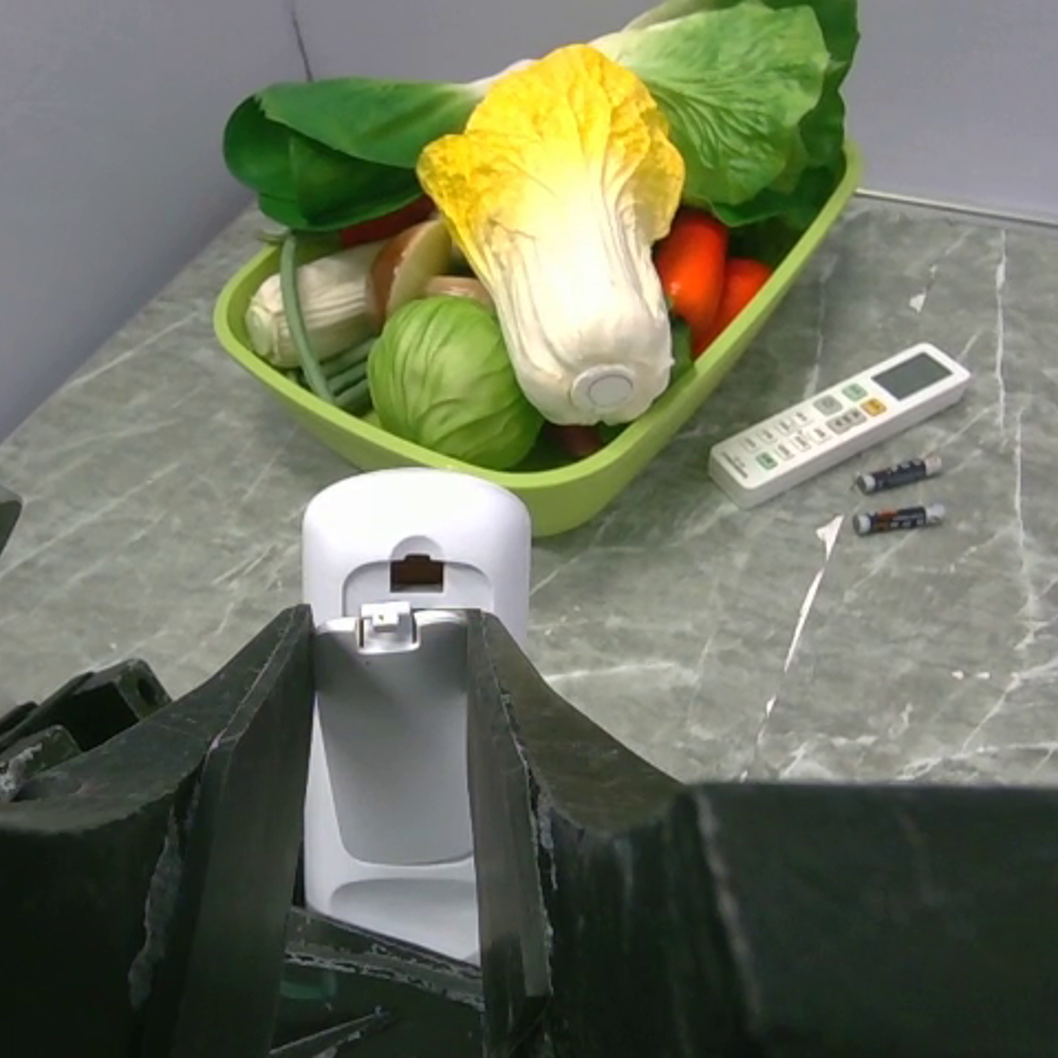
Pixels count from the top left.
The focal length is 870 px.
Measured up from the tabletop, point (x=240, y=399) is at 0.0 cm.
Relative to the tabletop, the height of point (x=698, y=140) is 11.7 cm.
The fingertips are 25.9 cm off the tabletop.
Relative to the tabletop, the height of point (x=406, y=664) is 25.4 cm.
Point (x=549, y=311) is 13.5 cm above the tabletop.
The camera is 38.6 cm above the tabletop.
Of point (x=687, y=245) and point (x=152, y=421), point (x=152, y=421) is lower.
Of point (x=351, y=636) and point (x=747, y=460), point (x=747, y=460) is lower.
